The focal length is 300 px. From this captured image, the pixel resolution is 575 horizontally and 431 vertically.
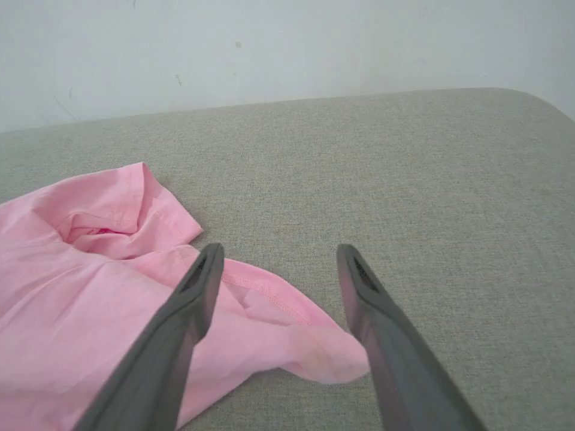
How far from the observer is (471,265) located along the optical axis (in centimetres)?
20.4

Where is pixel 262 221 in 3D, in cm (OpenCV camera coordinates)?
(-2.1, 0.5, 24.0)

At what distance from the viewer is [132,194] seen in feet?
0.78

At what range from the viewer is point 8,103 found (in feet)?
1.88

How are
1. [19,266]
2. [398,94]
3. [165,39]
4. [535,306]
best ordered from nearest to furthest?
[19,266] < [535,306] < [398,94] < [165,39]

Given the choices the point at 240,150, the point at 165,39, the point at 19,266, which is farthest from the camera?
the point at 165,39

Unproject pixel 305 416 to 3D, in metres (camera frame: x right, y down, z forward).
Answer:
(0.009, 0.108, 0.157)

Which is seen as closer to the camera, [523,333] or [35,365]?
[35,365]

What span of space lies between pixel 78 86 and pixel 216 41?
0.964 feet

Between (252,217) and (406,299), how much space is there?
0.424ft

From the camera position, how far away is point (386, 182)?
0.868ft

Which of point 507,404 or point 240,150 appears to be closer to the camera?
point 507,404

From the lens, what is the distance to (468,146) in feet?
0.98

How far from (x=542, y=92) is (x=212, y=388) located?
717 millimetres

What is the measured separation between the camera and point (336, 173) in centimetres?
27.6

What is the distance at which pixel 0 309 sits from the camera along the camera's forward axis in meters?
0.15

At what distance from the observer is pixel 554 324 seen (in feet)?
0.57

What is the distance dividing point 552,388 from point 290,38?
20.65 inches

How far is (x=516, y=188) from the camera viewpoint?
0.829 feet

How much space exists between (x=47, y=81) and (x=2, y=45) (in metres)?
0.08

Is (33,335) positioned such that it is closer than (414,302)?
Yes

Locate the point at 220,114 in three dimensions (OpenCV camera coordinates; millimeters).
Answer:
(-92, -138, 398)

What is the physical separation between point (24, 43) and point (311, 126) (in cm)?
55.0
